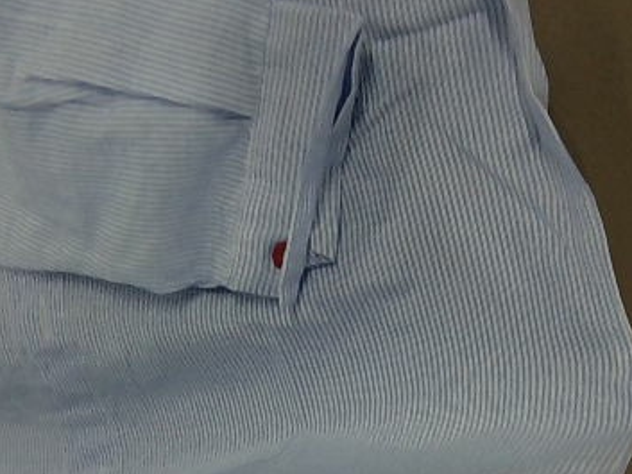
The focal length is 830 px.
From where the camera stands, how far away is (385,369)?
34.3 centimetres

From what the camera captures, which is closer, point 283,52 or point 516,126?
point 516,126

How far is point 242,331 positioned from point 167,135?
0.295 feet

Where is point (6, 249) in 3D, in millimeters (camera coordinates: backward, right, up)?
(-404, -147, -6)

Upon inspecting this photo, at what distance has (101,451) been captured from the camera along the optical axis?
416 mm

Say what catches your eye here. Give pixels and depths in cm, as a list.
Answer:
- red button [278, 254]: 34.7 cm

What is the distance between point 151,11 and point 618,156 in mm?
191

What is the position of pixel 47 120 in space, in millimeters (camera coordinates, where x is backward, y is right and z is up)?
(-367, -115, 49)

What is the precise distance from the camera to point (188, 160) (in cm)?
35.2

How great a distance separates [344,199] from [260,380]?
9.4 cm

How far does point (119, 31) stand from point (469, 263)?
0.171 m

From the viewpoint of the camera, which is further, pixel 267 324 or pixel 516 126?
pixel 267 324

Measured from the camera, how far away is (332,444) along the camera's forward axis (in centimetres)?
35.2

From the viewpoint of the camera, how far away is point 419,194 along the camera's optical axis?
1.053ft

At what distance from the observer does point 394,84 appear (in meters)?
0.316

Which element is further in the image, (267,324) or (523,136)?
(267,324)

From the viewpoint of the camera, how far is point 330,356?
35.2 centimetres

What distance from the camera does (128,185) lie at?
362 millimetres
